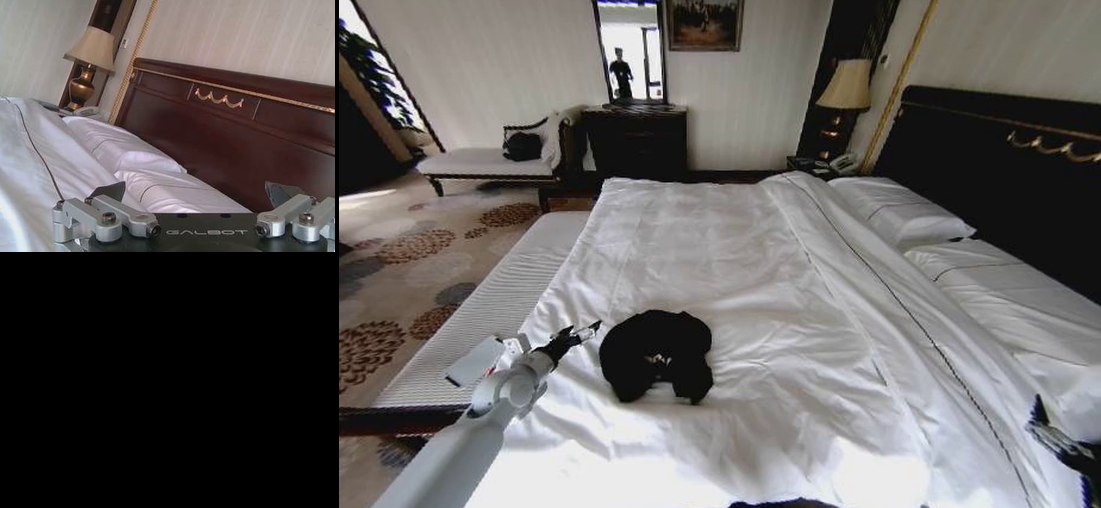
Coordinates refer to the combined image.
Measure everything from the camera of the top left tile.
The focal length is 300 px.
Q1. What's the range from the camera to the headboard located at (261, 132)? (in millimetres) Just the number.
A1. 1205

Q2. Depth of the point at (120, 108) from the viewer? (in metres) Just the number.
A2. 2.213

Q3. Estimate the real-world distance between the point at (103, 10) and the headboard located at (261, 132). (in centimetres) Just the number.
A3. 299.2

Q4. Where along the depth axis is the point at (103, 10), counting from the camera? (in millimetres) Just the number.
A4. 3565

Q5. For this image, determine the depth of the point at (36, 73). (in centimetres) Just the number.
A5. 350.6

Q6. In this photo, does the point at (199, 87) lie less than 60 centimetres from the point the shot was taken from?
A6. no

